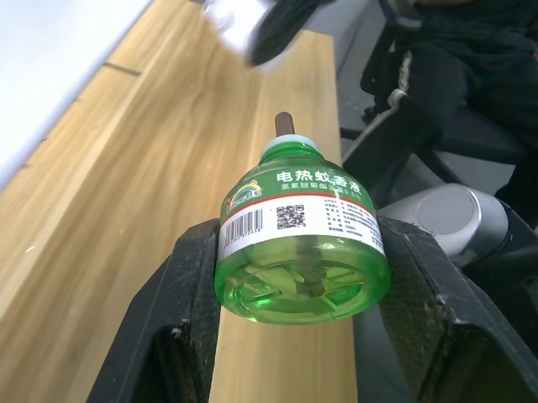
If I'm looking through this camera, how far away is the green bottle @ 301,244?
Roughly 0.067 m.
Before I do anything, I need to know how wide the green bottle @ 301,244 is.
Roughly 0.046 m.
